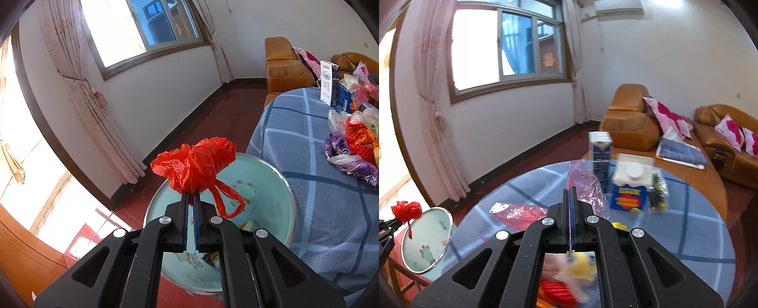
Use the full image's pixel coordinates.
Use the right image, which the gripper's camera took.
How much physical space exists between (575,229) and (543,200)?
25.2 centimetres

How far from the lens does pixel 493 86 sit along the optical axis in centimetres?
116.4

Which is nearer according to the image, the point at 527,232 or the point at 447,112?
the point at 527,232

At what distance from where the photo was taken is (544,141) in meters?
2.00

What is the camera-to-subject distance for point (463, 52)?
797 millimetres

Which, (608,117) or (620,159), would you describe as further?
(608,117)

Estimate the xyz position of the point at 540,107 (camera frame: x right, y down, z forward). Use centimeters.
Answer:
(-33.9, -61.0, 176.8)

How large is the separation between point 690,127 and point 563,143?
182.5cm

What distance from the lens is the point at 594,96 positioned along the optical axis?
7.801ft

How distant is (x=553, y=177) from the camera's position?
37.8 cm

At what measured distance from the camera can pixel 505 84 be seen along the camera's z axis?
1272 millimetres

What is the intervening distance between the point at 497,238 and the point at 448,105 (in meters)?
1.28

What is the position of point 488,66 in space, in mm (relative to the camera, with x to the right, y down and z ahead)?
(-767, -876, 1095)

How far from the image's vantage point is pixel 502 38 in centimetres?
107.0

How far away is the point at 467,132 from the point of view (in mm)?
1054

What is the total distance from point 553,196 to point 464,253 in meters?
0.24

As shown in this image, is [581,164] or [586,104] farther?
[586,104]

